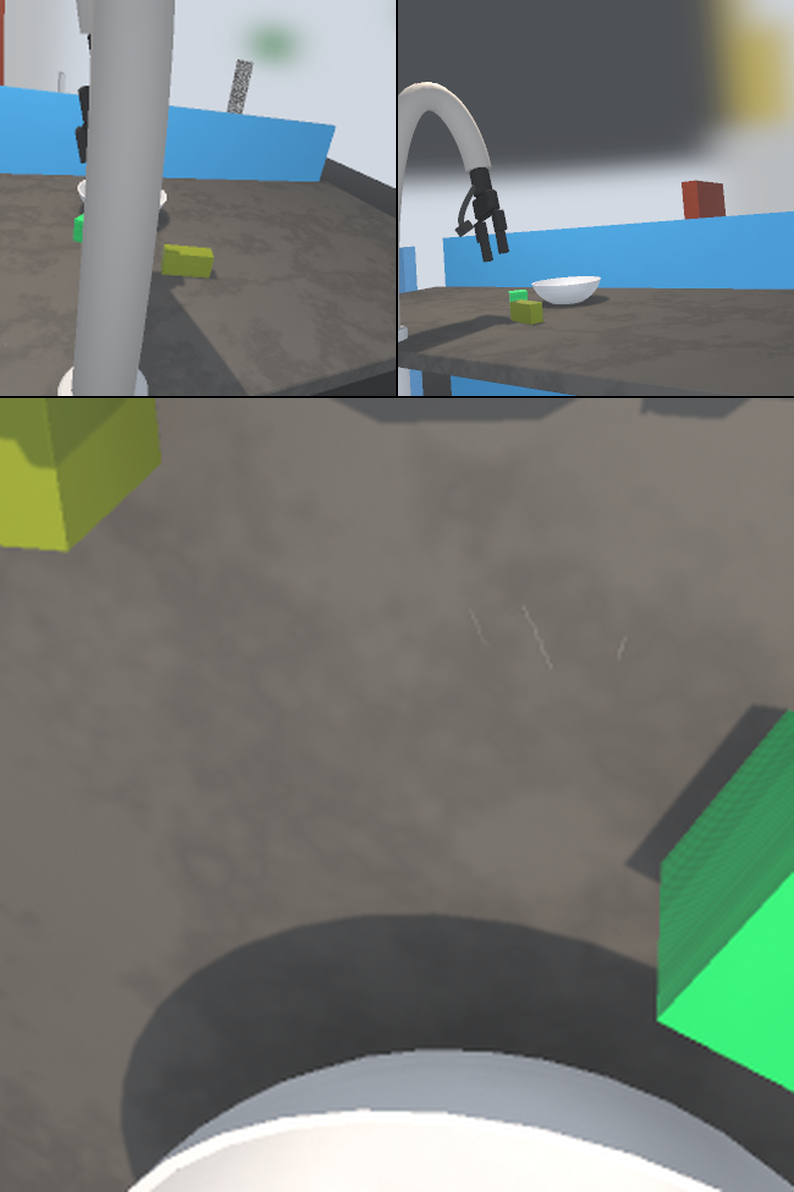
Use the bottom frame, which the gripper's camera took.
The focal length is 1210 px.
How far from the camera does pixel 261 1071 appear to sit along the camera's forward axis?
1.010 ft

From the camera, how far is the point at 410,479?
0.686 feet

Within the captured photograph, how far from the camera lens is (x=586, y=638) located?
22.0 cm

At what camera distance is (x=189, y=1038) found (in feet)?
1.006

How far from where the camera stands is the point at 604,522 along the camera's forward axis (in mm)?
207

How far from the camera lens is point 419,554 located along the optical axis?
0.217 m
